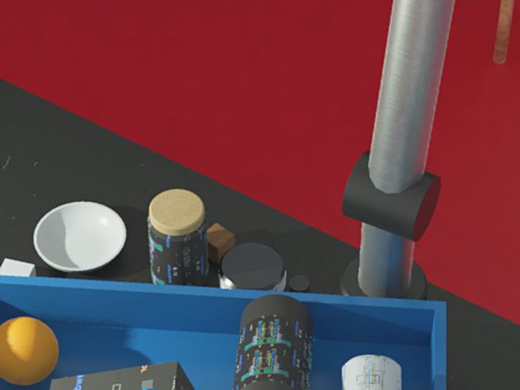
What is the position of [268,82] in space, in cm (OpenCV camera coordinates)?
(1.9, -25.3, 373.0)

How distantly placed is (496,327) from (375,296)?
0.521 feet

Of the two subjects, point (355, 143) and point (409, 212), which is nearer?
point (409, 212)

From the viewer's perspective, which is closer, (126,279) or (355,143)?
(126,279)

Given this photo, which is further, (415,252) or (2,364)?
(415,252)

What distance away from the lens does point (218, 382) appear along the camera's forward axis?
6.574 feet

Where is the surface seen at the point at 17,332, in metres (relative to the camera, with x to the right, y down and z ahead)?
(-0.285, 0.162, 1.951)

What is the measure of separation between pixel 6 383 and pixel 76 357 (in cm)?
9.1

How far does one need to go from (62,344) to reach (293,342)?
0.308 metres

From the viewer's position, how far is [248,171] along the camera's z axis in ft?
11.611

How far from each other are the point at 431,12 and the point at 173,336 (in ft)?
1.805

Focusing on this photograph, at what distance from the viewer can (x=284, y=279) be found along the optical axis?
2.092m

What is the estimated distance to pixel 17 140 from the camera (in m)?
2.290

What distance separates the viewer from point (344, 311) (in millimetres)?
2005

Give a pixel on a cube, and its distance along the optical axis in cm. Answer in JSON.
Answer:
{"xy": [218, 242], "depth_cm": 211.9}

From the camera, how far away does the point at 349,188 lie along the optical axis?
1.933 meters

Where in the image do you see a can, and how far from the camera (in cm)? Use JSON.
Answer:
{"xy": [253, 268], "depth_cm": 208.5}

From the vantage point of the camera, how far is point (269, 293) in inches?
78.95

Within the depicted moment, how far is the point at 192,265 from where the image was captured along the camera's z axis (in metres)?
2.058
